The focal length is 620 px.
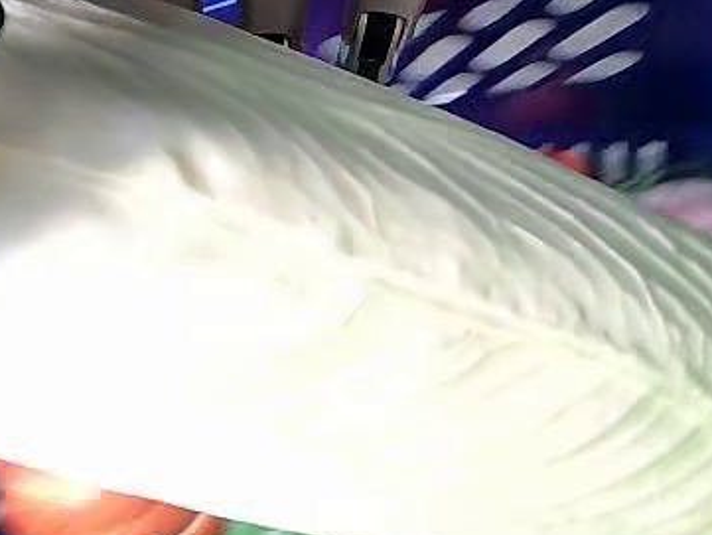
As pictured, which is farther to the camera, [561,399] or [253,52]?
[561,399]

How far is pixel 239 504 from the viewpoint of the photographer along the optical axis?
114 mm

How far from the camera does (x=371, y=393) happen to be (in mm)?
124

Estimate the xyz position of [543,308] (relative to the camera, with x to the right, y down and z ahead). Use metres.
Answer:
(0.032, 0.007, 0.118)

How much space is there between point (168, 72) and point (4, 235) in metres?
0.034

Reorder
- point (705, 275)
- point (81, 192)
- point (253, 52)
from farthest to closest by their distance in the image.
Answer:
point (705, 275) → point (253, 52) → point (81, 192)

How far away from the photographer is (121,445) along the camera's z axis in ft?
0.323

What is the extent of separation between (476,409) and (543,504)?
30mm

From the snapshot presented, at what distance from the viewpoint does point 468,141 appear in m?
0.121

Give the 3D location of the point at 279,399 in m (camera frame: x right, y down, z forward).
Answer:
(-0.014, 0.024, 0.115)

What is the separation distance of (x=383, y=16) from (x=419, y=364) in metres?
0.069

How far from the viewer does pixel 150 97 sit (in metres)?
0.087

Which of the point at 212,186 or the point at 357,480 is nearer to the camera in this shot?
the point at 212,186

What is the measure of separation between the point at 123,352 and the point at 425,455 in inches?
2.78

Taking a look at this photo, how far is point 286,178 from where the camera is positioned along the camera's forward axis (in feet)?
0.296

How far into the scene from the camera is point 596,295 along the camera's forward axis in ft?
0.413

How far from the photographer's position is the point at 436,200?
104 mm
